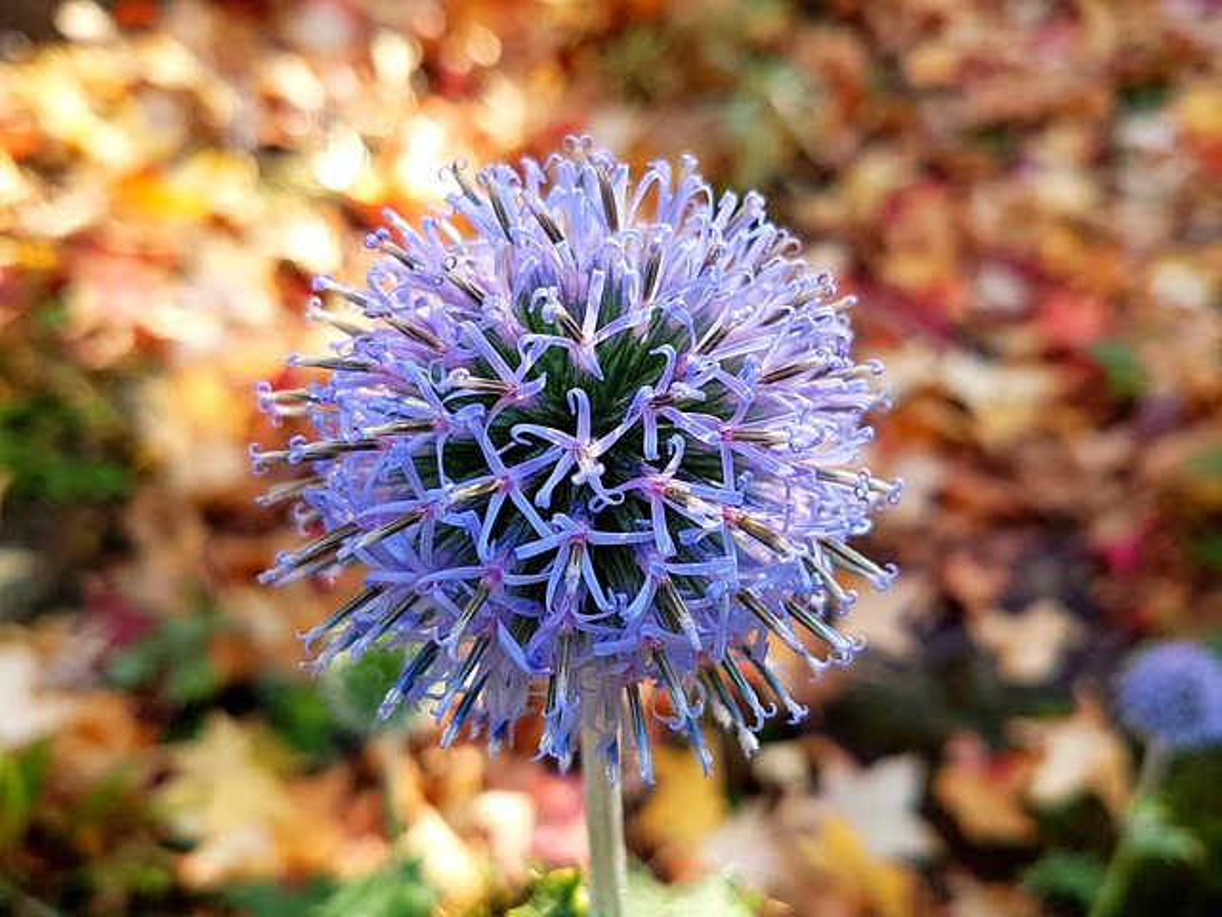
- camera range to the maple leaf located at (226, 801) (centimetres): 55
- measured depth of the spot at pixel (178, 119) (centimetres): 77
- sensor-to-spot at pixel (923, 654) distance (centimetres): 68
- the spot at pixel (58, 214) camera range (centimetres): 68
- straight-line distance the maple leaf located at (226, 801) to the spot at pixel (220, 705) (centimetres): 7
- camera depth of the spot at pixel (220, 705) (centimetres): 61
